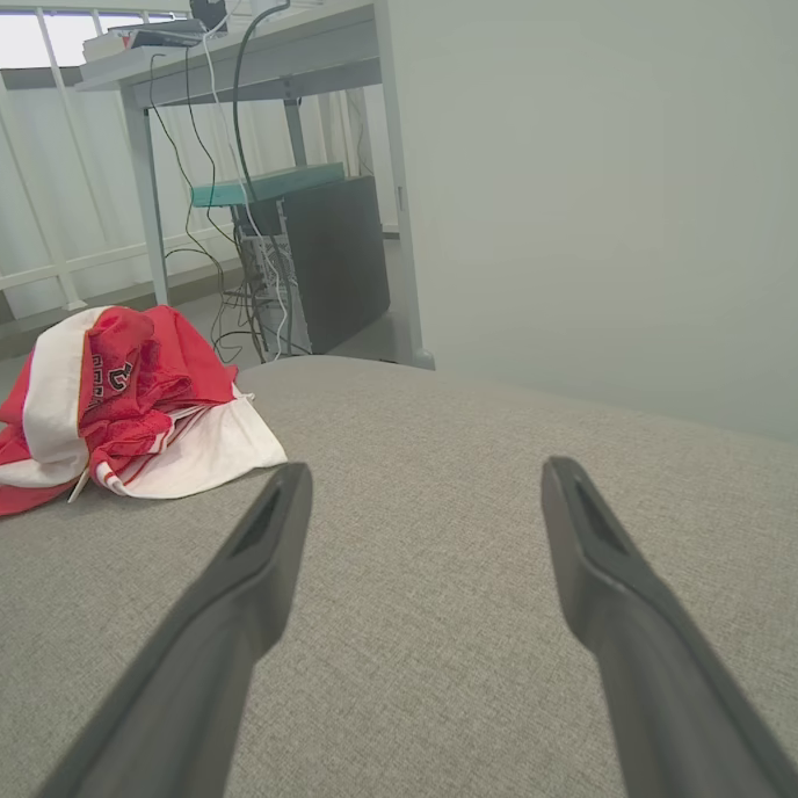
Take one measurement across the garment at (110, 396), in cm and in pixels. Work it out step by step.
Real size ≈ 13.2 cm
Edges: (99, 309), (123, 494)
Apparent size = sqrt((123 - 99)^2 + (494 - 309)^2) = 187 px
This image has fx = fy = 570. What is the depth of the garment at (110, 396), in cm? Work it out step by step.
Distance = focal length * real size / apparent size = 570 * 13.2 / 187 = 40.2 cm
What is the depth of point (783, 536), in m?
0.293
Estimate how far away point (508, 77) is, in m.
0.698
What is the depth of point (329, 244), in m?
1.751
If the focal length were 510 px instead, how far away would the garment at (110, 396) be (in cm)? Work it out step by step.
Distance = focal length * real size / apparent size = 510 * 13.2 / 187 = 36.0 cm
